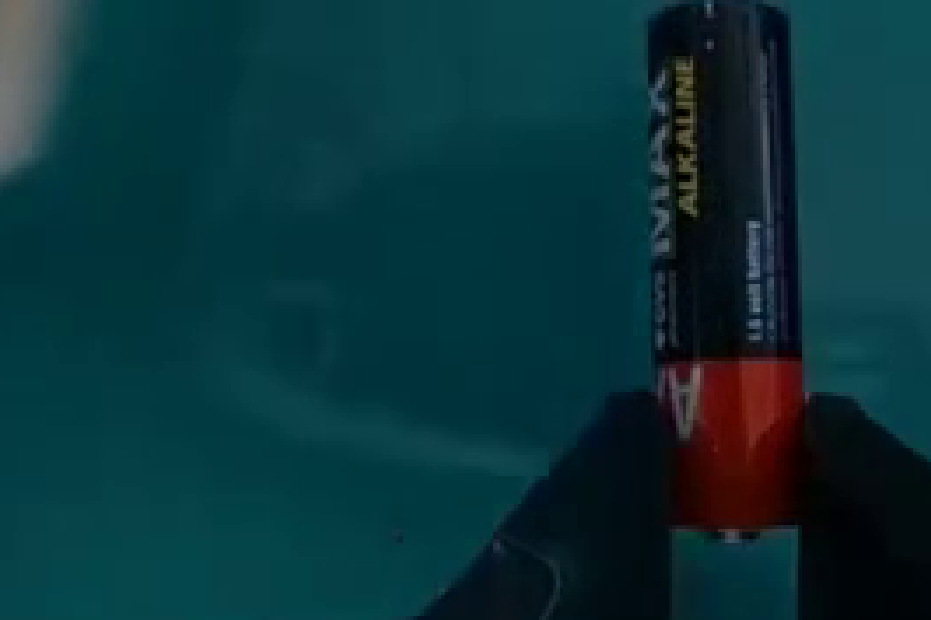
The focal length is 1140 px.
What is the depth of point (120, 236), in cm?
13.4
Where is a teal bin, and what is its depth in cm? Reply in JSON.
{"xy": [204, 366], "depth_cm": 13.5}
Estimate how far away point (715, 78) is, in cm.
9.7
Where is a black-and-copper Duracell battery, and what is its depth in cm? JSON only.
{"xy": [719, 50], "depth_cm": 9.7}
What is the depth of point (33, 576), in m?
0.13
